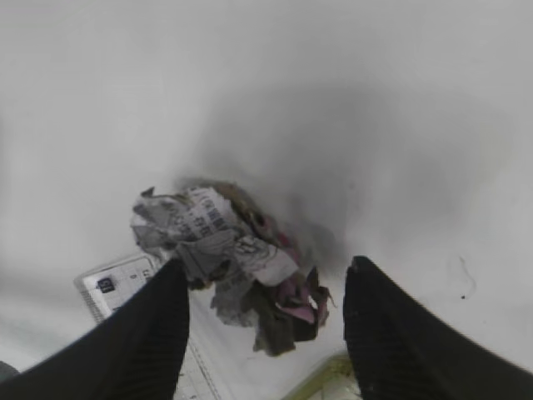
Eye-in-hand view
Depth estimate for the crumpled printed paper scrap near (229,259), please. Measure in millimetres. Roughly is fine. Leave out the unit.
122
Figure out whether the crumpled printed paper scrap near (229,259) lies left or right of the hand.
left
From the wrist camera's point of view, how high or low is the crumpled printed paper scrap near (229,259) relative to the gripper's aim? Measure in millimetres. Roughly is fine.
2 up
